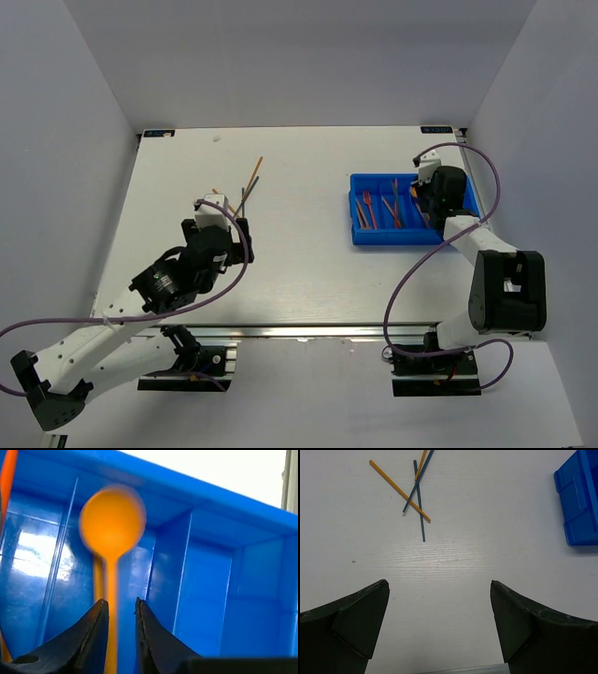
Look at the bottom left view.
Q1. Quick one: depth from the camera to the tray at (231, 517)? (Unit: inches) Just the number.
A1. 8.4

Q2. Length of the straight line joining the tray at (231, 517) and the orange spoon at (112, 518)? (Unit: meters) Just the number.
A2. 0.085

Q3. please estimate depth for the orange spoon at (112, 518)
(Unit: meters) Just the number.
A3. 0.192

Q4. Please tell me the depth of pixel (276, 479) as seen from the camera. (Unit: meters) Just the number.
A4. 0.330

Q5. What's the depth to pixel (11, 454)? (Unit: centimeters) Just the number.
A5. 15.5

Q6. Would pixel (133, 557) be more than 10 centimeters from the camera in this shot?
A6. Yes.

